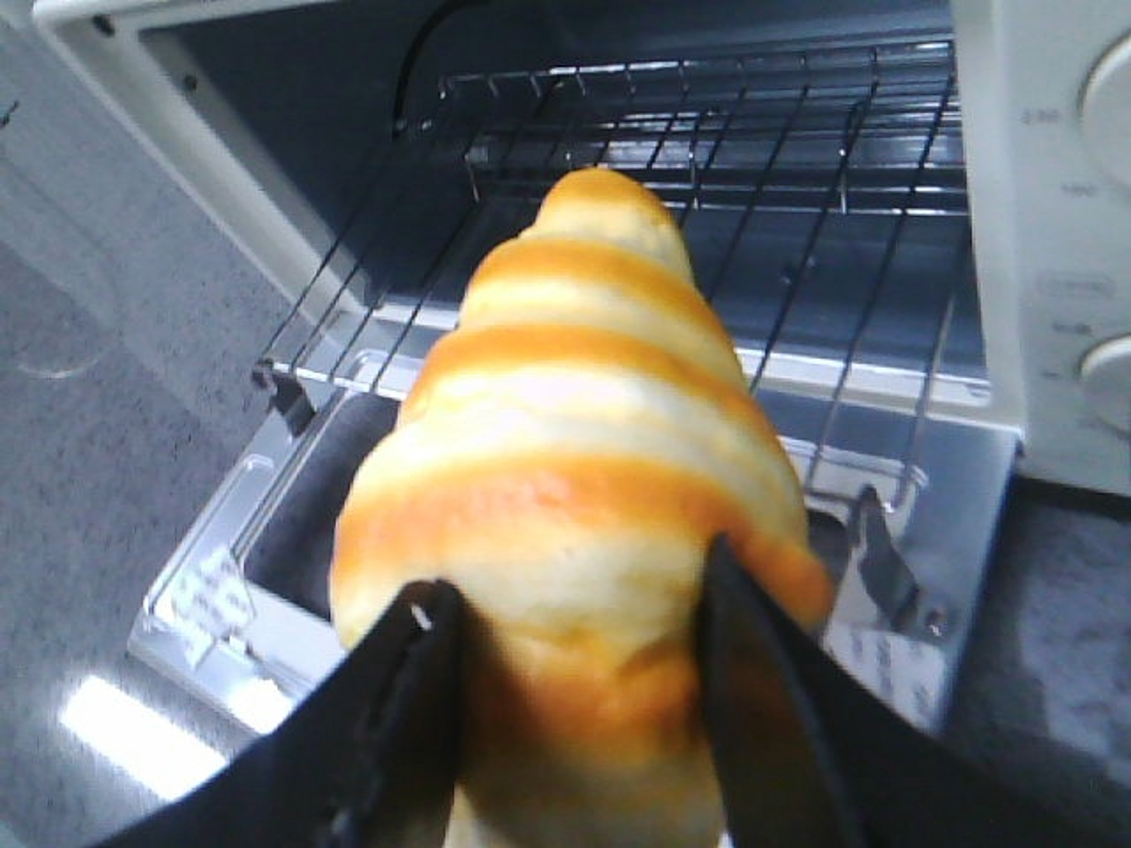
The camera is 27 centimeters above the work surface.
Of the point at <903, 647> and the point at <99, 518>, the point at <99, 518> is lower.
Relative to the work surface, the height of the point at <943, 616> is 4 centimeters.
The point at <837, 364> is 4 centimeters above the work surface.
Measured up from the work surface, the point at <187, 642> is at 4 centimeters.
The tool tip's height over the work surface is 16 centimeters.
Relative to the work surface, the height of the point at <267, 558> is 3 centimeters.
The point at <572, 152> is 3 centimeters above the work surface.
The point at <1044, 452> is 4 centimeters above the work surface.
